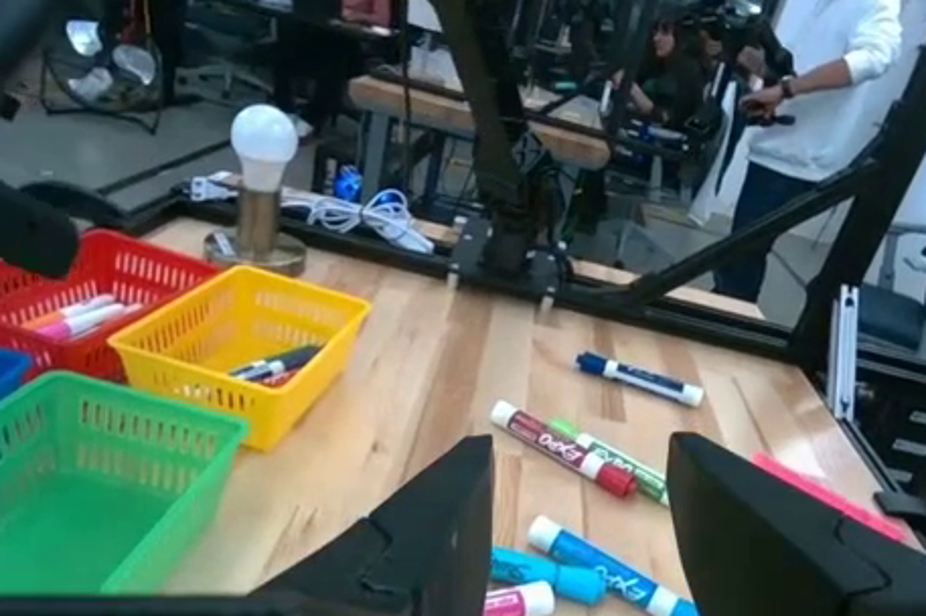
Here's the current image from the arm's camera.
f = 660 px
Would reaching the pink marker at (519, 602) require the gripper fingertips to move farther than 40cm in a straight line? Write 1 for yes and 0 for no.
0
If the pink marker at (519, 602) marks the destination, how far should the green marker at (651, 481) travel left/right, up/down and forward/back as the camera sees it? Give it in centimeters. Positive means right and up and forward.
[-9.3, -3.9, -12.6]
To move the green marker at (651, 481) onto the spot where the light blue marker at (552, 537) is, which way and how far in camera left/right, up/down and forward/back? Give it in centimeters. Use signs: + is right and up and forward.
[-7.4, -1.9, -7.7]
